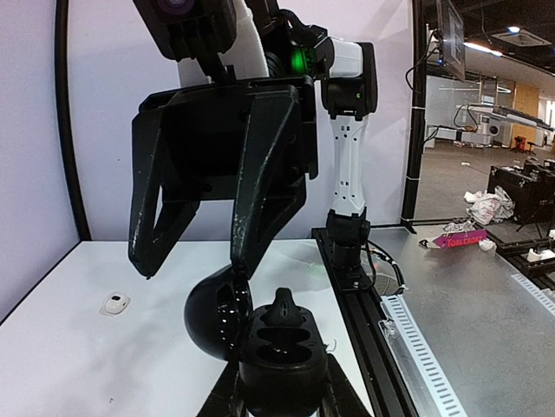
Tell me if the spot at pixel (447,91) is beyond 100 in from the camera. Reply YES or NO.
YES
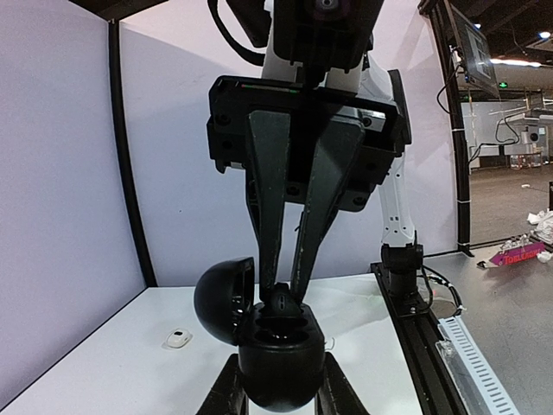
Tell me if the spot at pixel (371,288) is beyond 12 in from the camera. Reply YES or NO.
YES
